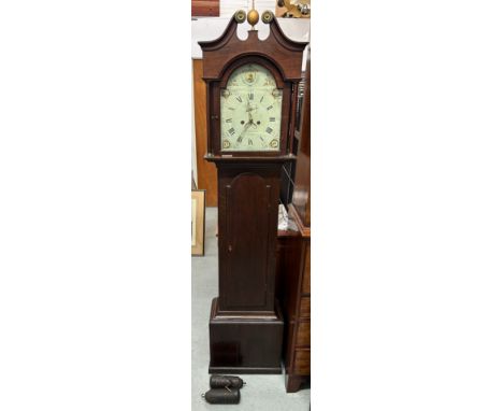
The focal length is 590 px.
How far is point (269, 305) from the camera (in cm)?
361.3
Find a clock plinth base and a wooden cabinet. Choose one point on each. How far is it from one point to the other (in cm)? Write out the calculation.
Clock plinth base: at (245, 343), depth: about 362.6 cm
Wooden cabinet: at (299, 261), depth: about 325.3 cm
Gap across the image: about 61.7 cm
Depth gap = 362.6 - 325.3 = 37.3 cm
Distance = sqrt(gap across the image^2 + depth gap^2) = sqrt(61.7^2 + 37.3^2) = 72.1 cm
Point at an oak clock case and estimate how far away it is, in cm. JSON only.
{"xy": [247, 188], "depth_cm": 338.6}
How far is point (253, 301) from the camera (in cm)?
360.4
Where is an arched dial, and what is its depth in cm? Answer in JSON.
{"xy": [250, 111], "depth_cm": 319.3}
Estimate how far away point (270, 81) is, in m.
3.15
